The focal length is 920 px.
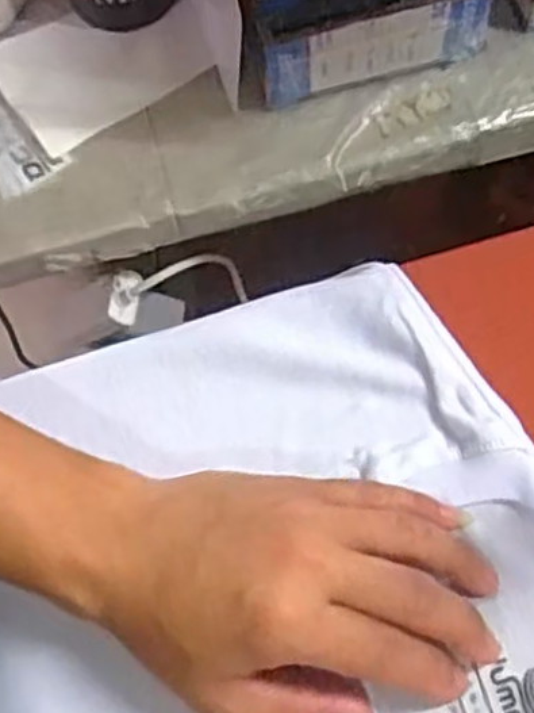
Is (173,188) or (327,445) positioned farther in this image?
(173,188)

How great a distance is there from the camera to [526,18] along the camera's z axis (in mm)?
606

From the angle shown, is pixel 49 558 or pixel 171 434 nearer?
pixel 49 558

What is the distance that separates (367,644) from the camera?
34.8 centimetres

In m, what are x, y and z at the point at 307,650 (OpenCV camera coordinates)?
(0.016, 0.106, 0.344)

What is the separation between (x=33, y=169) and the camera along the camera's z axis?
2.021 ft

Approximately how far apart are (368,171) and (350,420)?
24.8 cm

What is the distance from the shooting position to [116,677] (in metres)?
0.400

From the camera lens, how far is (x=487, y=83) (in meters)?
0.618

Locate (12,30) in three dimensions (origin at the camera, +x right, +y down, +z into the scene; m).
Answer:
(-0.180, -0.232, 0.647)

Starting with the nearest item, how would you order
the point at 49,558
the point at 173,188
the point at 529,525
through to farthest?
the point at 49,558, the point at 529,525, the point at 173,188

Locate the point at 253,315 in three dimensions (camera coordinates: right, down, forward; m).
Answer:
(-0.006, -0.020, 0.443)

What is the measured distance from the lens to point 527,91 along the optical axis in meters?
0.614

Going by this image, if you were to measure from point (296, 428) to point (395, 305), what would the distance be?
0.243 feet

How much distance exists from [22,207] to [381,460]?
0.324 meters

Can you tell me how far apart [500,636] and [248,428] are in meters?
0.139

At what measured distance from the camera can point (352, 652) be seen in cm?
34.6

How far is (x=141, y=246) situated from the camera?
2.035 feet

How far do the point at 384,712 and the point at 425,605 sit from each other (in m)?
0.054

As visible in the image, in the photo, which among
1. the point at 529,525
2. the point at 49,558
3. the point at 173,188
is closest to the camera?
the point at 49,558

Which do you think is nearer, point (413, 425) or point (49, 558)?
point (49, 558)

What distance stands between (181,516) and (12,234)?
0.991 ft

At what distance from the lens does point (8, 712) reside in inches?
15.82
